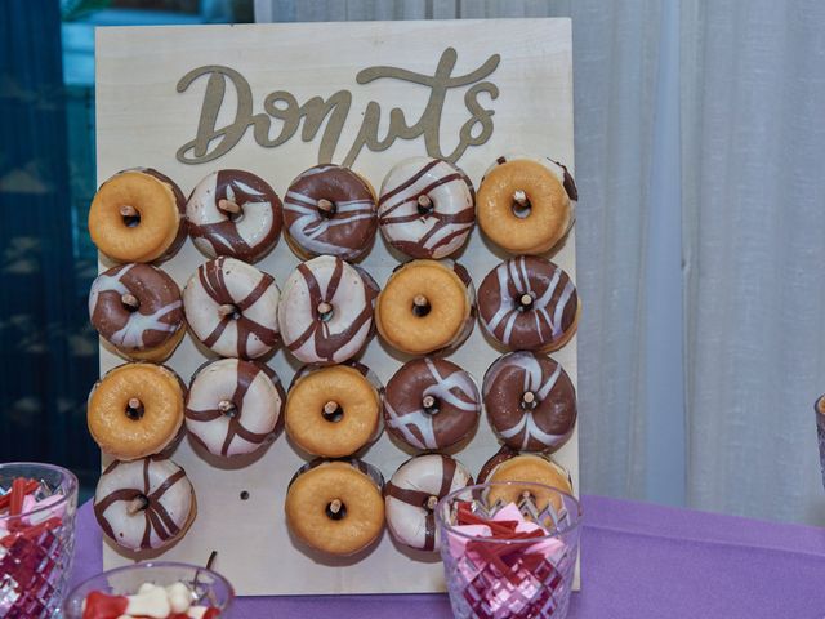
Prompt: distance camera the wooden donut board
I need it in metres. Just the number.
Response: 1.42

Prompt: distance camera the donut wall display
I need it in metres. Just the number.
Response: 1.37

Prompt: Is the glazed donut at [326, 311] out past 3 m from the camera?
Response: No.

Prompt: How far does the camera sit from the cursive lettering in metres? Just the number.
Response: 1.43

Prompt: What's the z-distance of the chocolate glazed donut at [529, 304] from the camera in metres? Just the number.
Response: 1.39

Prompt: camera to pixel [368, 433] distance pls
I need it in metres. Just the number.
Response: 1.37

Prompt: Estimate the distance from the camera to pixel [157, 83]. I need it in metres. Just the number.
Response: 1.43

